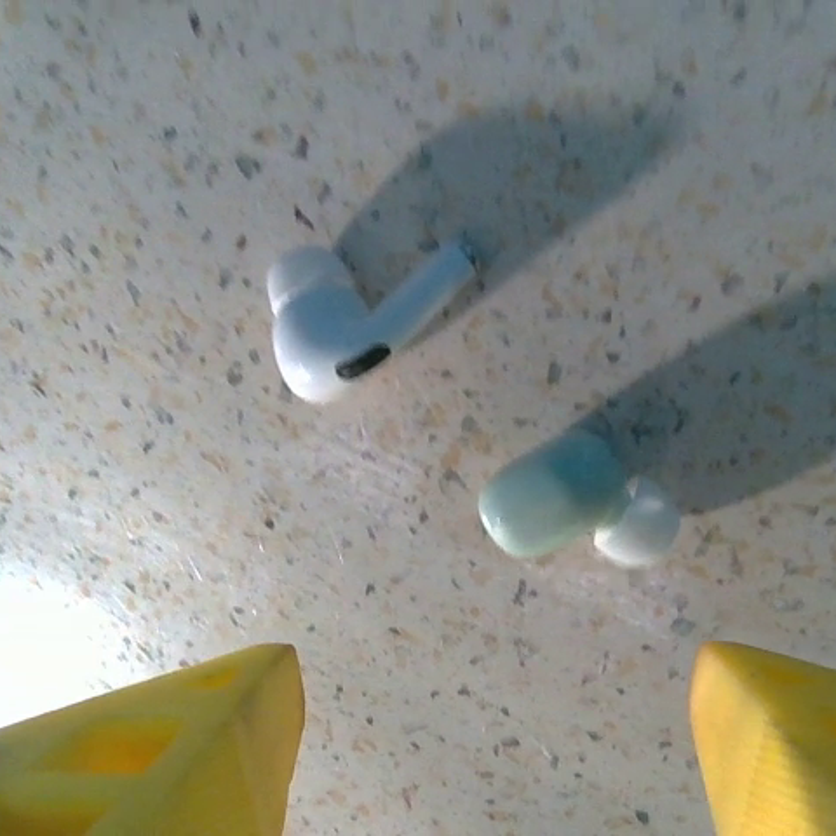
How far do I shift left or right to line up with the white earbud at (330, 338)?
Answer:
Measured left/right from the fingertips, the white earbud at (330, 338) sits 2.3 cm to the left.
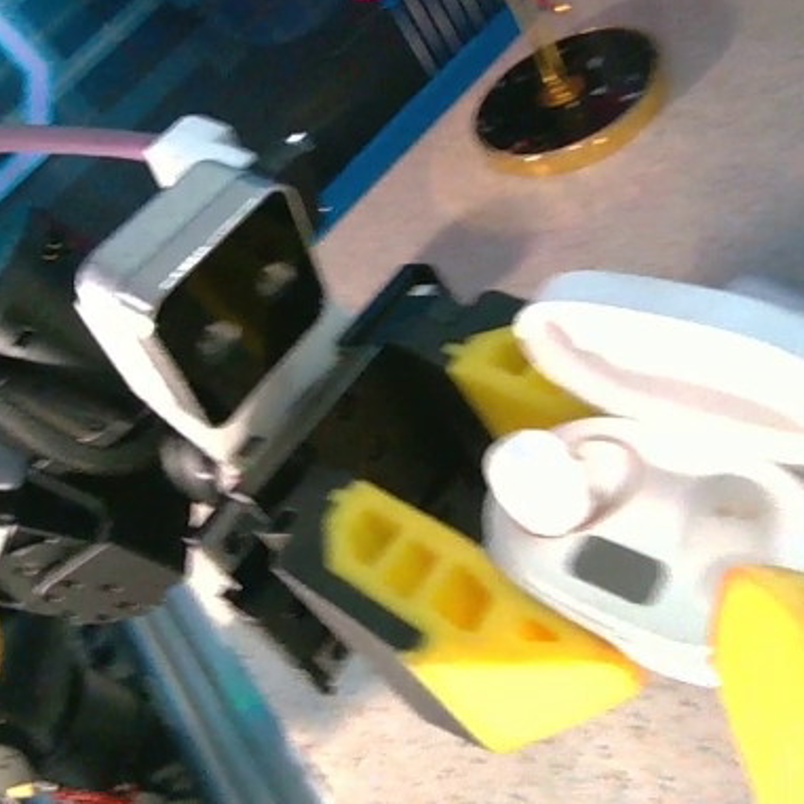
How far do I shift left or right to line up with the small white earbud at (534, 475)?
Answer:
Measured left/right from the fingertips, the small white earbud at (534, 475) sits 3.4 cm to the right.
